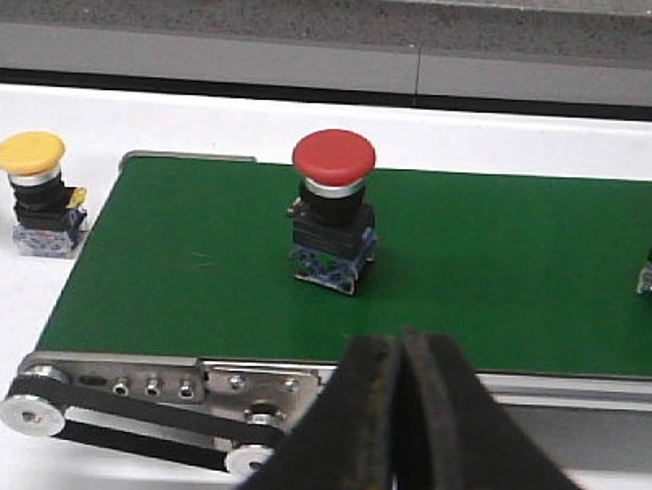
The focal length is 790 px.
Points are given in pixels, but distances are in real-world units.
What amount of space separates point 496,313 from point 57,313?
20.8cm

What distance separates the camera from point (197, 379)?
0.365 meters

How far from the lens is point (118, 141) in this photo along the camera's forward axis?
2.013 ft

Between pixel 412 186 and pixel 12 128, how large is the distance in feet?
1.105

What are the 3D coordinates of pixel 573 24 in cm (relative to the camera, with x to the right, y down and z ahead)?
(18.7, -16.6, 57.7)

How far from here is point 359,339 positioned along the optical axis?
119mm

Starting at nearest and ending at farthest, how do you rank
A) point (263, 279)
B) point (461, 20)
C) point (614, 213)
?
point (263, 279)
point (614, 213)
point (461, 20)

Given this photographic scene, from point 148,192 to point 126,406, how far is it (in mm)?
141

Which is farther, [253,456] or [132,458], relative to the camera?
[132,458]

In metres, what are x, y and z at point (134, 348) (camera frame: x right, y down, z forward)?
(-0.086, 0.046, 0.370)

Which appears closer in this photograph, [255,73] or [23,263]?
[23,263]

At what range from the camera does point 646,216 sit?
43.4 centimetres

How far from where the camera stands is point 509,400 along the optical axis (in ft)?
1.194

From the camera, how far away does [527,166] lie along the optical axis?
586 mm

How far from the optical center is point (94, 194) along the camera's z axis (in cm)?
56.5

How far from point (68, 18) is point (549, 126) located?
390 millimetres

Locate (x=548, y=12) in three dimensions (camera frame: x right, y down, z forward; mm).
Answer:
(166, -174, 572)

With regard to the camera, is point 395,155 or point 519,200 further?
point 395,155

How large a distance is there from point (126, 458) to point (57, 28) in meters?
0.379

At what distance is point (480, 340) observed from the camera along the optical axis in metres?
0.370

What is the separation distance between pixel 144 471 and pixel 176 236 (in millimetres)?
118

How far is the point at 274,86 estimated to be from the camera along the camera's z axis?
659mm

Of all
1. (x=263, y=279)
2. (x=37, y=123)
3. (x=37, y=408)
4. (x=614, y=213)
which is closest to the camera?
(x=37, y=408)
